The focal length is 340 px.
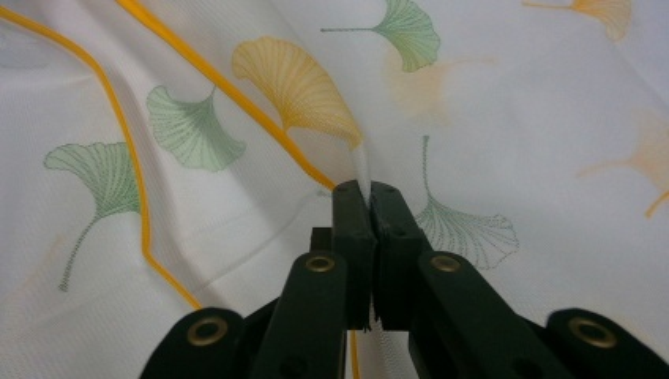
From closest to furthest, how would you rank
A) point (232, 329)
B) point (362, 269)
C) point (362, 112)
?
point (232, 329) < point (362, 269) < point (362, 112)

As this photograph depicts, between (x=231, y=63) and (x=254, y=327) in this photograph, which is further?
(x=231, y=63)

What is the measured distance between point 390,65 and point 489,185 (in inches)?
3.02

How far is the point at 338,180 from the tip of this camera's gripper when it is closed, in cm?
3.5

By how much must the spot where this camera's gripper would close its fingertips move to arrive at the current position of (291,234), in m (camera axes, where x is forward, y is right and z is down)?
(0.025, -0.026, 0.012)

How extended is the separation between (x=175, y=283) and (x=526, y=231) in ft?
0.48

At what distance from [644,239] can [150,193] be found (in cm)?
22.1

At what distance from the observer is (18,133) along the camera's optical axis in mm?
153

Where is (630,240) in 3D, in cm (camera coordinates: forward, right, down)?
(15.4, 13.4, 2.3)

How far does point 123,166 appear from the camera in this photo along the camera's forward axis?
5.89 inches

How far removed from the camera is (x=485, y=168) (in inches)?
6.34

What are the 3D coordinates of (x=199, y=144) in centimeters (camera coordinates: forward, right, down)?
(15.7, -6.2, -2.0)

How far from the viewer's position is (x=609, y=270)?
15.0 cm

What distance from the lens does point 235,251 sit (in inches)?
5.13

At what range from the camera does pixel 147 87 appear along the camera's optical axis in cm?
16.3

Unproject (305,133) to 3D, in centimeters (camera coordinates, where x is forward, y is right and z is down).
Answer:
(15.4, -1.3, -2.5)

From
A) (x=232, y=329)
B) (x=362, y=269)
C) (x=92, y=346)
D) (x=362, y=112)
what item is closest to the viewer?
(x=232, y=329)

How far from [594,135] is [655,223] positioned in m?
0.05

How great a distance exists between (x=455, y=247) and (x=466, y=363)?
103 mm

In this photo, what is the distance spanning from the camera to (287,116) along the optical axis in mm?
159

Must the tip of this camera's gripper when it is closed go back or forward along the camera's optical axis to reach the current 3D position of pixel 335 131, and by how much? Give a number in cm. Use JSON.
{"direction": "forward", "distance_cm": 3.4}

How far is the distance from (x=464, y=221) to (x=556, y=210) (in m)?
0.04

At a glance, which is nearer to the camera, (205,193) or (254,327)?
(254,327)

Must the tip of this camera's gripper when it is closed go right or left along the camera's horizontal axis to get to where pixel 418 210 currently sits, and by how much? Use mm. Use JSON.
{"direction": "right", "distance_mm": 29}

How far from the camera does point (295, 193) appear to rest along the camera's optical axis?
14.6cm

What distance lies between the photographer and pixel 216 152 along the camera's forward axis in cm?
15.3

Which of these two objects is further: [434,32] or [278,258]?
[434,32]
